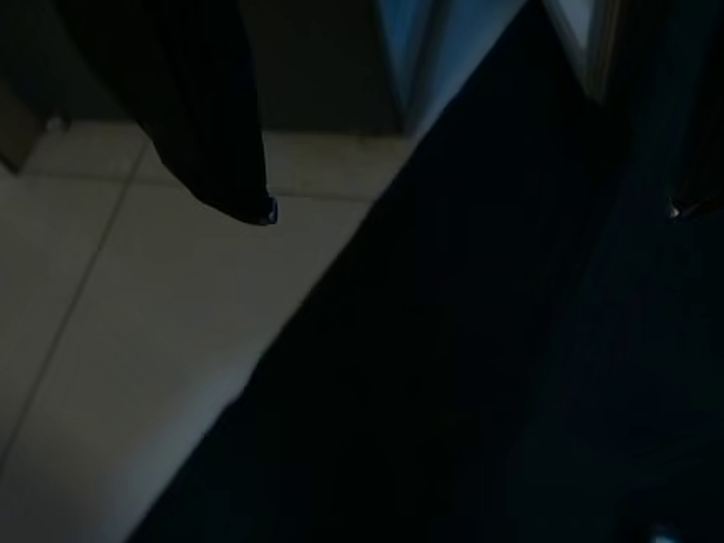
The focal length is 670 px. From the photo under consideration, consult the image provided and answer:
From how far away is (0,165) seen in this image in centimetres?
100.3

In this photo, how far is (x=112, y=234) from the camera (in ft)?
3.032

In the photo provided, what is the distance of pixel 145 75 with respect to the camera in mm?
79

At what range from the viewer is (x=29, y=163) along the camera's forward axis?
1.013 metres

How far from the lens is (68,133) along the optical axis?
102.4 cm
